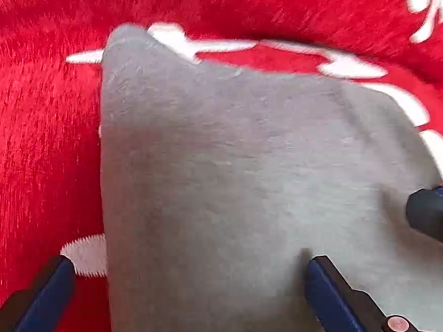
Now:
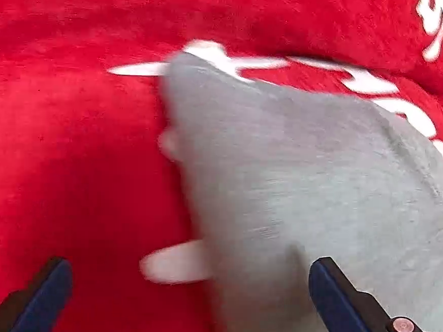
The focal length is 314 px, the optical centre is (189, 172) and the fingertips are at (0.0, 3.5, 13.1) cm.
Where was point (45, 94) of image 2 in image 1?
[2, 84]
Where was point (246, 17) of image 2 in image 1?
out of view
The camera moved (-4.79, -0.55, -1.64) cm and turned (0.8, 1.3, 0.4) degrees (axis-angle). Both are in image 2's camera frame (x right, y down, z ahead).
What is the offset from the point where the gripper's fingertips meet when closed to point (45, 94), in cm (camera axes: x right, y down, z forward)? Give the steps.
In image 1: (2, 84)
Lens distortion: too large to triangulate
Estimated depth ≈ 25.0 cm
Right of the camera ≈ -12.7 cm
Down from the camera ≈ -6.8 cm
Offset = (right, down, depth) - fingertips = (-12.7, -6.8, 25.0) - (0.0, 3.5, 13.1) = (-12.7, -10.3, 11.9) cm
Would closing now pinch that exact spot? no
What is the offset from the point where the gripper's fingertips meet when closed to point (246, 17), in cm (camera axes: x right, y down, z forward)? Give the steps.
In image 1: out of view, so can't triangulate
Estimated depth ≈ 24.1 cm
Right of the camera ≈ 4.8 cm
Down from the camera ≈ -13.1 cm
Offset = (right, down, depth) - fingertips = (4.8, -13.1, 24.1) - (0.0, 3.5, 13.1) = (4.8, -16.6, 11.0) cm
Would closing now pinch that exact spot? no
